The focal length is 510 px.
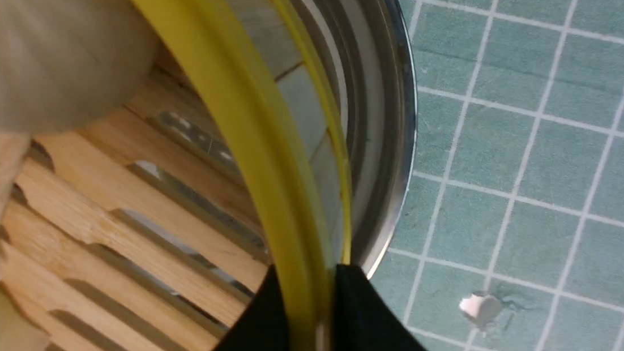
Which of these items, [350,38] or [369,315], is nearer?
[369,315]

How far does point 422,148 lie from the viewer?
292mm

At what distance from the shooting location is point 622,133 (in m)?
0.273

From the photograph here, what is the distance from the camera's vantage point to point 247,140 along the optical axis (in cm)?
7.9

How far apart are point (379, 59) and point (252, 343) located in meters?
0.189

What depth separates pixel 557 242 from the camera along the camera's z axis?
0.951ft

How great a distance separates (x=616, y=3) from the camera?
262 mm

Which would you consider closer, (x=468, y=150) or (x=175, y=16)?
(x=175, y=16)

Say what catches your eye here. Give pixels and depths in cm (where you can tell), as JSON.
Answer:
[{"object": "slatted floor", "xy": [153, 222]}, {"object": "small white scrap", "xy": [479, 309], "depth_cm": 30.3}]

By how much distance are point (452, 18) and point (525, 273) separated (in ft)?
0.490

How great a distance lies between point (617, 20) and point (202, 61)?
10.32 inches

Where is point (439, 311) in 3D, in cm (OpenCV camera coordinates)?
(7.6, 8.1, 30.7)

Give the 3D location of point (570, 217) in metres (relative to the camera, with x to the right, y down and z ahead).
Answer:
(0.143, 0.023, 0.286)

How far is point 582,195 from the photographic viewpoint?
0.929 feet

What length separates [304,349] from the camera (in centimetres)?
9.4

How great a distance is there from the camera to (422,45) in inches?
11.11

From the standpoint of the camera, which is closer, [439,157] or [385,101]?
[385,101]

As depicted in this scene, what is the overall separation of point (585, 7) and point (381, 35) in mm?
111
